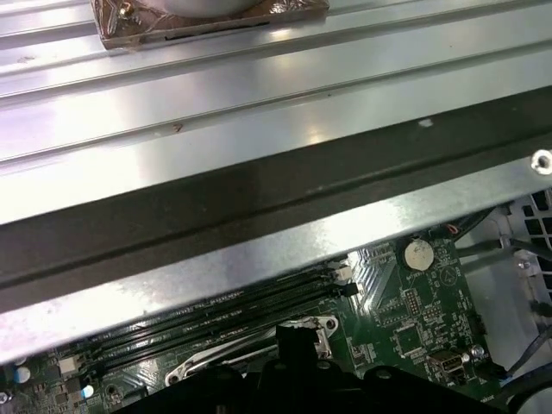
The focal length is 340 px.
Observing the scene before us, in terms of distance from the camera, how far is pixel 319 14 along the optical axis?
0.25 metres

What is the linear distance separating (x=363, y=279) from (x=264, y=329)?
0.07 m

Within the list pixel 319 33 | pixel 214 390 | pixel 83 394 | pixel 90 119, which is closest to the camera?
pixel 214 390

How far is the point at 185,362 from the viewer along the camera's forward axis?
19.0 cm

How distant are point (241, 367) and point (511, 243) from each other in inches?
8.16

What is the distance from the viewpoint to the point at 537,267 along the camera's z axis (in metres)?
0.24

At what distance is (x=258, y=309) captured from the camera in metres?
0.20

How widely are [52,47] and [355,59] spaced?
0.686ft

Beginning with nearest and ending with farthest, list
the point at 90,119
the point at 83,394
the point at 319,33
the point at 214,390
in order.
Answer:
the point at 214,390
the point at 83,394
the point at 90,119
the point at 319,33

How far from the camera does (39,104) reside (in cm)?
21.6

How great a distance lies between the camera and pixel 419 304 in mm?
217

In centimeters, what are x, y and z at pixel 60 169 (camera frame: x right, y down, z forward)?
(-13.5, -2.7, 21.4)

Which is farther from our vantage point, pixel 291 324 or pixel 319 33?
pixel 319 33

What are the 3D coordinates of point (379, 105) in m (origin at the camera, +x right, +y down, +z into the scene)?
(0.078, -0.078, 0.251)

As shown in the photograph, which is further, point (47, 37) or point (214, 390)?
point (47, 37)

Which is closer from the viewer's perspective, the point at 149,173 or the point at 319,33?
the point at 149,173

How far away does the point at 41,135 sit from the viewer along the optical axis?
8.44 inches

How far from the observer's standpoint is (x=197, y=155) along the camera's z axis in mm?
228

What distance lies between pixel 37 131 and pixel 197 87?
10.6cm

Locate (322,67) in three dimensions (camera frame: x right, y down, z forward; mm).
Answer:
(35, -106, 250)

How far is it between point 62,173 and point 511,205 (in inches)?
12.24

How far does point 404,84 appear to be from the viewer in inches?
10.09

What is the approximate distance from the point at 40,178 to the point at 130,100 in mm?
75
